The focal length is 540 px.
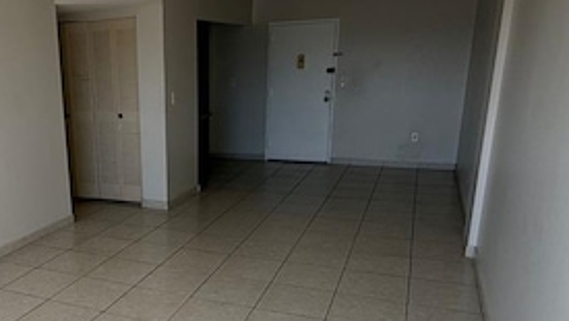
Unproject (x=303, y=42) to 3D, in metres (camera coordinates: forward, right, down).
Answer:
(7.78, 0.15, -1.55)

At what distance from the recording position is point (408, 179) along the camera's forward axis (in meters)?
7.16

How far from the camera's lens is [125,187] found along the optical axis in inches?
220

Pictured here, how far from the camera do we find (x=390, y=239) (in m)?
4.84

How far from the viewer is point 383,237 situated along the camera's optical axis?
4.89 meters

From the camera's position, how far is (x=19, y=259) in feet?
12.6

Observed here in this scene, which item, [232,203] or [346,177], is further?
[346,177]

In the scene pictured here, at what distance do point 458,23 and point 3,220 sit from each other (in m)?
5.78

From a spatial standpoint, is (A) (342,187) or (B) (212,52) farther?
(B) (212,52)

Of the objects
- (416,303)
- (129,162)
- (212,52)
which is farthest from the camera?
(212,52)

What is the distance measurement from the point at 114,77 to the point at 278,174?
2728 millimetres

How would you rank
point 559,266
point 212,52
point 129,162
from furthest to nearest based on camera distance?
point 212,52 > point 129,162 > point 559,266

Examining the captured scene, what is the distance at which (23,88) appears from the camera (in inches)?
161

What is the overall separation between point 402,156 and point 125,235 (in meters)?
4.33

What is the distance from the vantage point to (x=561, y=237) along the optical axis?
2.07 meters

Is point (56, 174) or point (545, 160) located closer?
point (545, 160)

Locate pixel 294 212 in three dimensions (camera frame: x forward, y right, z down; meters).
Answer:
(5.57, 0.06, 0.53)

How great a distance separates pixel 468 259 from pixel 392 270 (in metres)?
0.64

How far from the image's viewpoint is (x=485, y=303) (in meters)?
3.54

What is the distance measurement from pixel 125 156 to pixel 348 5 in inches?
145

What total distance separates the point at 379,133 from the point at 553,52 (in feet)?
16.9

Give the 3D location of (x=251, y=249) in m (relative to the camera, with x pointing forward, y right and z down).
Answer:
(4.42, -0.29, 0.73)

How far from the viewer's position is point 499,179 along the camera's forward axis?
12.2 ft
